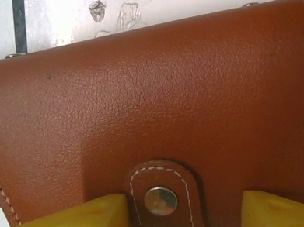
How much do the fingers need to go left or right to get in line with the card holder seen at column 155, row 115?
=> 0.8 centimetres left
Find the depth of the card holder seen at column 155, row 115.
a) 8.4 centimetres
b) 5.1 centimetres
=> a
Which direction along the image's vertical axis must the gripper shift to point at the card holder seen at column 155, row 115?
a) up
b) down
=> a
